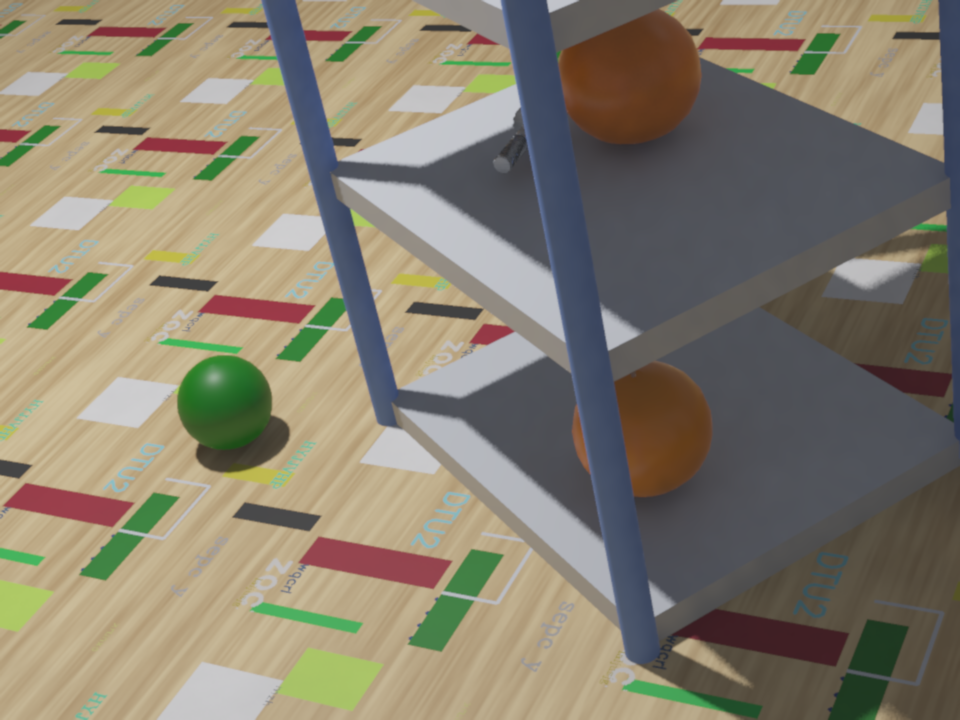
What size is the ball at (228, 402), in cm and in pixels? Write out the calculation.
True size ~ 5.5 cm
Edges: (177, 402), (272, 402)
Size in the image = 272 - 177 = 95 px
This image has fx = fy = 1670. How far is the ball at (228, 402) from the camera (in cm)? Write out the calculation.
Depth = focal length * true size / size in the image = 1670 * 5.5 / 95 = 96.7 cm
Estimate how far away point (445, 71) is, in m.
1.408
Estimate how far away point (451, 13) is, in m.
0.677
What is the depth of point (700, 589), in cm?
80.3
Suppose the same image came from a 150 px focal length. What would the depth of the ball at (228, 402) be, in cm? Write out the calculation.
Depth = focal length * true size / size in the image = 150 * 5.5 / 95 = 8.7 cm
